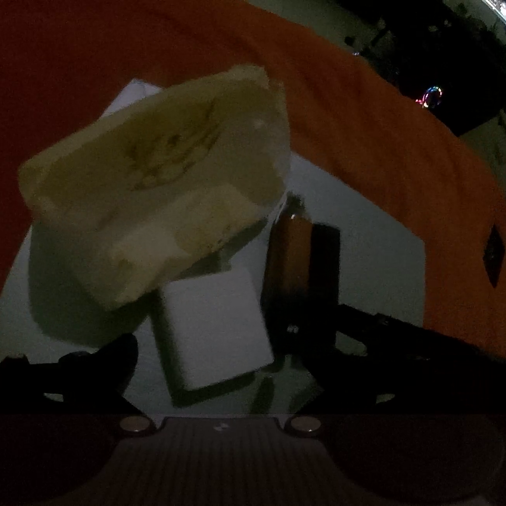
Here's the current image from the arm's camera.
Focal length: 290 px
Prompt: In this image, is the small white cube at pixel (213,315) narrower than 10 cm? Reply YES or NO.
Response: YES

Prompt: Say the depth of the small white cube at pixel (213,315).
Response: 16.8 cm

